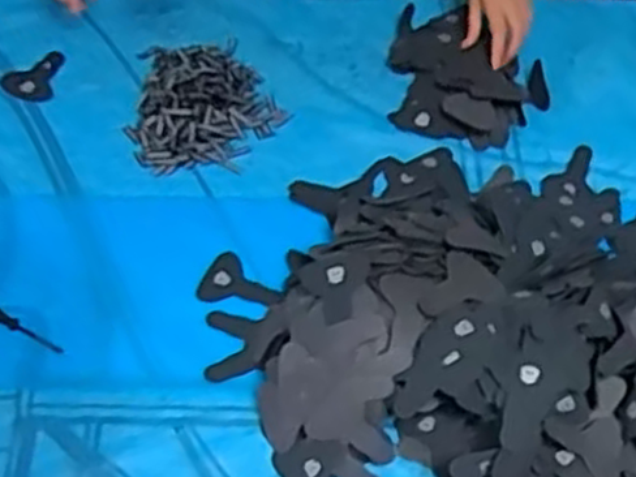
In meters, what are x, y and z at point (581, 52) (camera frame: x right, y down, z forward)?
(0.395, -0.273, 1.455)

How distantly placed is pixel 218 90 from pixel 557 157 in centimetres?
49.0

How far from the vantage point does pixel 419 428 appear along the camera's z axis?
3.294 ft

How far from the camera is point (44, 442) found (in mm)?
1041

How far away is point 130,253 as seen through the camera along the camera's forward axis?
1212 mm

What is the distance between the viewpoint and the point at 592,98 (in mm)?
1388

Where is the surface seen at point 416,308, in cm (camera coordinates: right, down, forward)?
(10.4, 7.4, 99.9)

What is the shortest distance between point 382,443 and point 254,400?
15.5 centimetres

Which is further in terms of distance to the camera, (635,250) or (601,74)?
(601,74)

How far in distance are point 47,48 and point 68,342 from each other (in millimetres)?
602

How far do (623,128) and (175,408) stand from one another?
0.74 meters

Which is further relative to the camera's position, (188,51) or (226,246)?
(188,51)

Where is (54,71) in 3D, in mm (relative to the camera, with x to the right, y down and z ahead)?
(-405, -252, 1524)

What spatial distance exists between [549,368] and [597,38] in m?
0.73

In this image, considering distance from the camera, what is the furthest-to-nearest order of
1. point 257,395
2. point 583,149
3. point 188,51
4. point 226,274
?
point 188,51 > point 583,149 > point 226,274 > point 257,395

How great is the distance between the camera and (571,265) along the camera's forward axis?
105.0cm

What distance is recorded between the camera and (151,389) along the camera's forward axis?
1073 millimetres

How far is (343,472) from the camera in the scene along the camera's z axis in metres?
0.98

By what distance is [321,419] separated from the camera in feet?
3.23

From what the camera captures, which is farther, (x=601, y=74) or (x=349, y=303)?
(x=601, y=74)

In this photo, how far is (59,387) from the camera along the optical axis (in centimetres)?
108.7

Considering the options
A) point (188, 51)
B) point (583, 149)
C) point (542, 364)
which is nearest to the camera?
point (542, 364)

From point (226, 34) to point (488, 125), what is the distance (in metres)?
0.46
